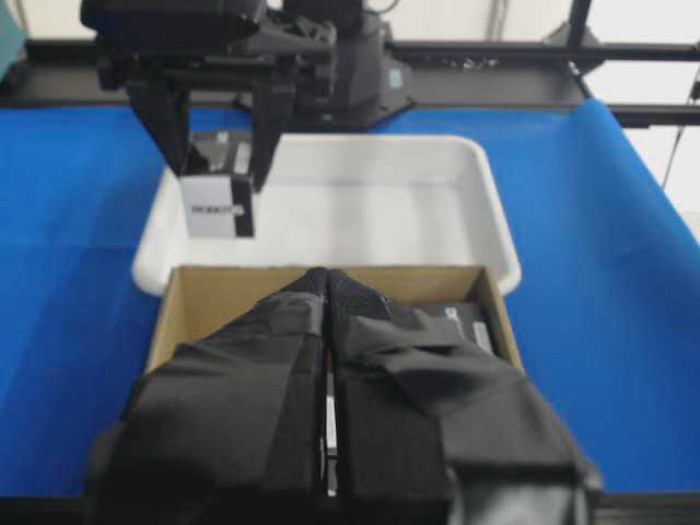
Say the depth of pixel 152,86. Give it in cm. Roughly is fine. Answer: 37 centimeters
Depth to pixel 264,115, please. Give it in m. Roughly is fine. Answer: 0.39 meters
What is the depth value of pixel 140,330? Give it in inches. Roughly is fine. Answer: 19 inches
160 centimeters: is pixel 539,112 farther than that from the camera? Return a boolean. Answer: false
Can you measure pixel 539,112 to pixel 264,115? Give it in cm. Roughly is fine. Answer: 44 centimeters
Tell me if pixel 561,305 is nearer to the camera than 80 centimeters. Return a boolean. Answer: true
